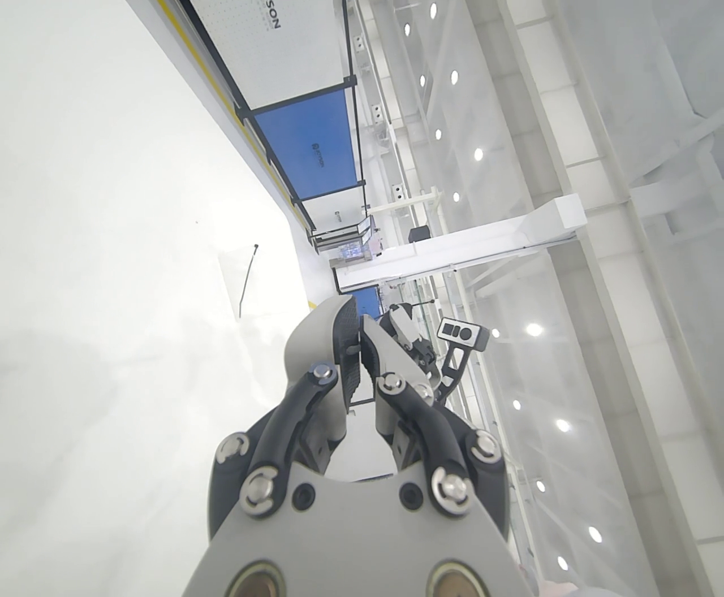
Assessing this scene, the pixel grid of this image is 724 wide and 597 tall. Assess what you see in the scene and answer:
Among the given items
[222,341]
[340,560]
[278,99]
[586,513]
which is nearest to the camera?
[340,560]

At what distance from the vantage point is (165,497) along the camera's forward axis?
0.596 feet

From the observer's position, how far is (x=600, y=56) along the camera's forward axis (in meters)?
2.156

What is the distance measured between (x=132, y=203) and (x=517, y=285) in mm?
4373

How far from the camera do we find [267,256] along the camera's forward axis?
20.47 inches

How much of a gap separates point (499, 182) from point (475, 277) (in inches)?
60.72

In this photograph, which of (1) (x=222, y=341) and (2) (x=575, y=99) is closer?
(1) (x=222, y=341)

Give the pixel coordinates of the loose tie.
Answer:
(246, 279)

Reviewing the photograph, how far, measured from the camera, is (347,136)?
2.382 metres

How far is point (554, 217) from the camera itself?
249.0 cm

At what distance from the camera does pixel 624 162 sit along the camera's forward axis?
2251 mm

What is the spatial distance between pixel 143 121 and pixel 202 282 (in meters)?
0.164

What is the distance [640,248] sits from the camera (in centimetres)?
232.2

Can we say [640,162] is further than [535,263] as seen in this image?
No

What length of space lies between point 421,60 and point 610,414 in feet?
20.202

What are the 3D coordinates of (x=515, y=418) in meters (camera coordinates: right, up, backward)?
(2.676, -1.703, -4.317)

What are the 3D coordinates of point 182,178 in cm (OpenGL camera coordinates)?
(-20.1, 16.0, -29.3)

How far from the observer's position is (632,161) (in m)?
2.182
